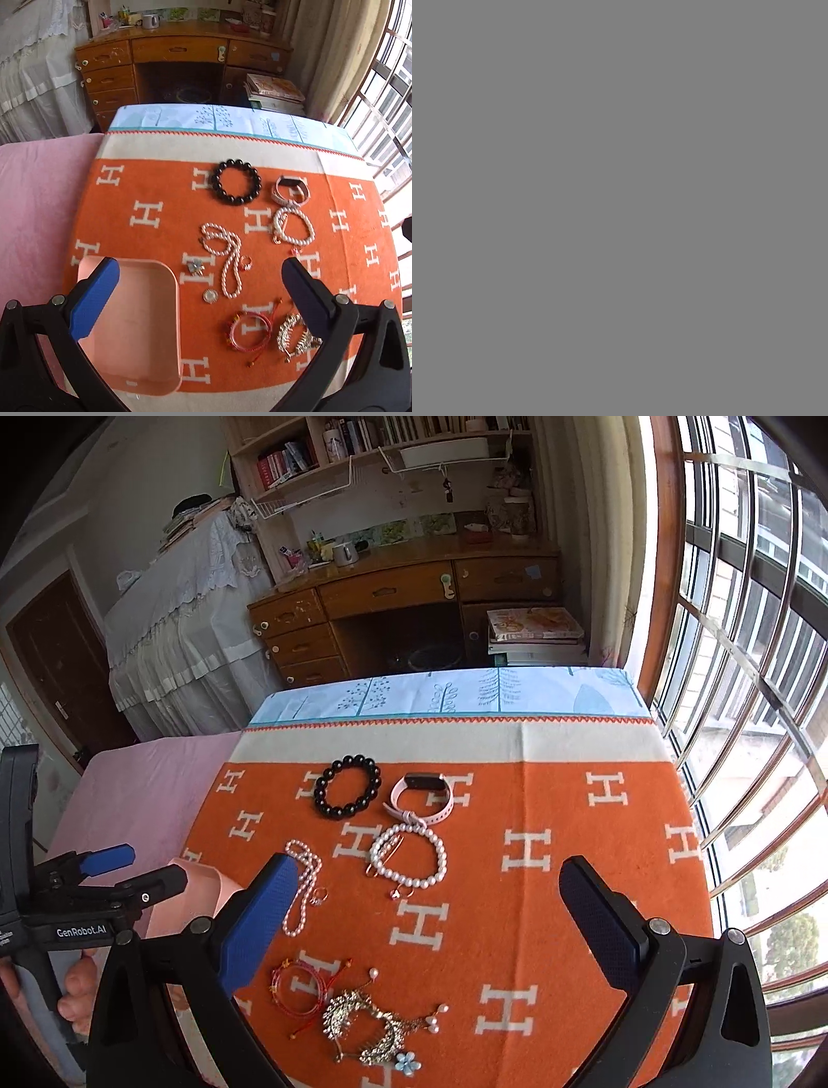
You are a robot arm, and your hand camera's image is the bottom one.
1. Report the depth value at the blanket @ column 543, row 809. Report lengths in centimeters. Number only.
30.9
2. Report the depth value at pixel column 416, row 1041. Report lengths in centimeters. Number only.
19.1
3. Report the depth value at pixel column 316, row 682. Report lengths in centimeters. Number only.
133.0
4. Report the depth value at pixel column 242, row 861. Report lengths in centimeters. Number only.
33.7
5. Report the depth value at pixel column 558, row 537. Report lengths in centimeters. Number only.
78.9
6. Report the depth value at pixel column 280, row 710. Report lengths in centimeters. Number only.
53.3
